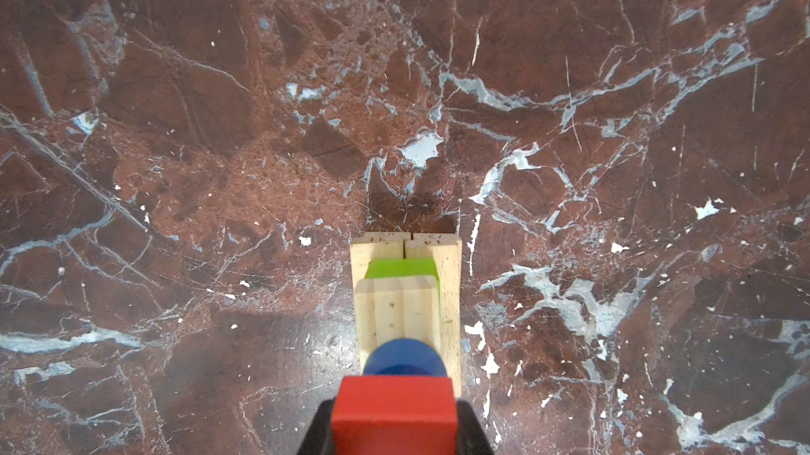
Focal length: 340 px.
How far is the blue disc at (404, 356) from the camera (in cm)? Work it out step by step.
Actual size ≈ 2.3 cm
Endpoints: (368, 356), (440, 357)
Size in pixels = √((440 − 368)² + (357 − 356)²) = 72 px
Distance from the camera = focal length × actual size ÷ size in pixels = 340 × 2.3 ÷ 72 = 10.9 cm
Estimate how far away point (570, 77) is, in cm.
16.9
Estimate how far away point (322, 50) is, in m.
0.17
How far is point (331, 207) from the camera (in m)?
0.18
